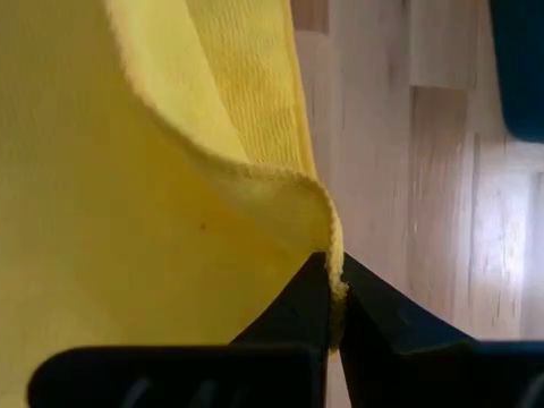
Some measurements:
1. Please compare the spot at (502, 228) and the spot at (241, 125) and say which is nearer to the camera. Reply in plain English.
The spot at (241, 125) is nearer.
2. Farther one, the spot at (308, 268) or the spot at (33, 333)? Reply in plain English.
The spot at (33, 333).
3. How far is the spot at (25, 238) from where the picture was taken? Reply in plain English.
About 13.0 centimeters.
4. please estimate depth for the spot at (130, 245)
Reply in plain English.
13.9 centimeters.
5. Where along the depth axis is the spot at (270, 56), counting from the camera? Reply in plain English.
Somewhere near 14.3 centimeters.
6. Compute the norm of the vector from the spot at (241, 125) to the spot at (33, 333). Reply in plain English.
Best guess: 10.4 centimeters.
